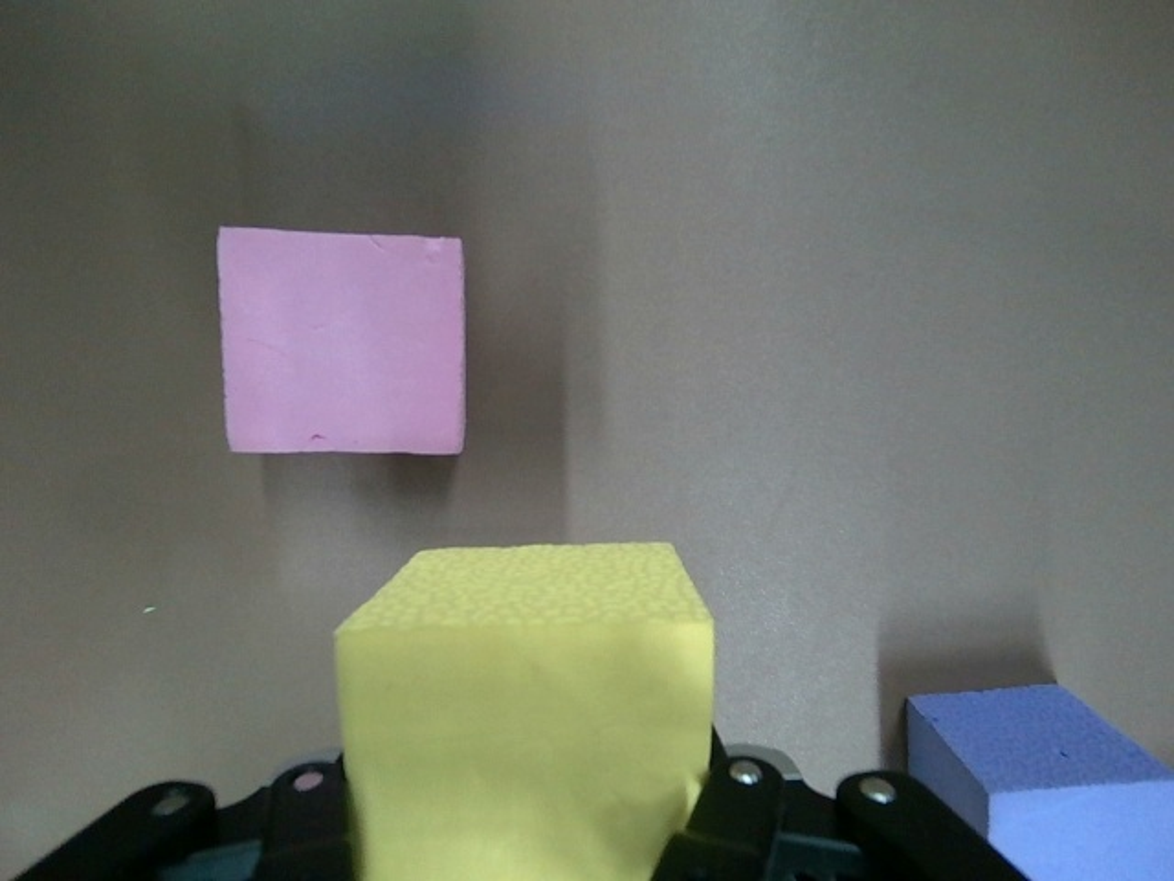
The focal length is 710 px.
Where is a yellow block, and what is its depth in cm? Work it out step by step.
Location: (527, 687)
Edge pixels: (342, 712), (710, 712)
Apparent size = 710 − 342 = 368 px
Actual size ≈ 5.9 cm
Distance from the camera = focal length × actual size / apparent size = 710 × 5.9 / 368 = 11.4 cm
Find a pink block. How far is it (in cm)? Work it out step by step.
Location: (340, 322)
Edge pixels: (222, 341), (463, 341)
Apparent size = 463 − 222 = 241 px
Actual size ≈ 6.5 cm
Distance from the camera = focal length × actual size / apparent size = 710 × 6.5 / 241 = 19.1 cm
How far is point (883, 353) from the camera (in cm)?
25.5
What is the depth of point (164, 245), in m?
0.247
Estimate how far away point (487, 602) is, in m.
0.122
